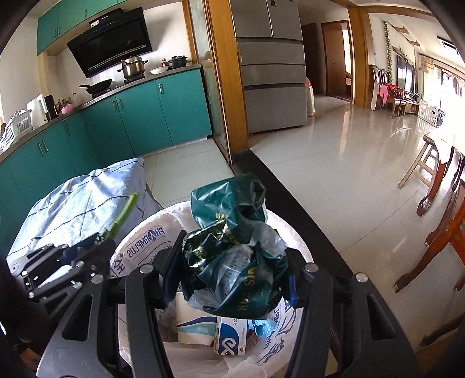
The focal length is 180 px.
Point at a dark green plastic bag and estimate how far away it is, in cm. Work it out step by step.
Position in the image: (228, 209)
Opposite edges: (183, 243), (284, 248)
Span in pixels = √((284 - 183)² + (248 - 243)²) = 101 px
Real span ≈ 5.6 cm
Depth = focal length × real span / span in pixels = 180 × 5.6 / 101 = 10.0 cm
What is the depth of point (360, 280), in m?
0.059
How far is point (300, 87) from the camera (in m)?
1.555
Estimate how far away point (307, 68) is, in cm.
333.0
